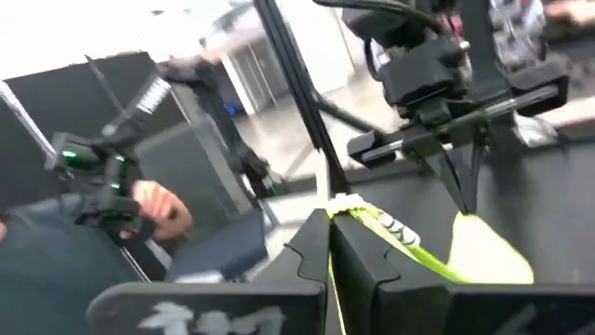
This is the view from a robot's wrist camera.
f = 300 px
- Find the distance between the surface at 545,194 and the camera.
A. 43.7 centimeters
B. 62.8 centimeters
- A
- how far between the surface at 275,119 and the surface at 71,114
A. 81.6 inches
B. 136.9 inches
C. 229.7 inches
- B
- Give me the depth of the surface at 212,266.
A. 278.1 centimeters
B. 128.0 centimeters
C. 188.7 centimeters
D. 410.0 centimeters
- B
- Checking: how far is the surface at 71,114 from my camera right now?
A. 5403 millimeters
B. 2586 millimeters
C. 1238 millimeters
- C
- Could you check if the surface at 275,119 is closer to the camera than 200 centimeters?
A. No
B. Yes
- A
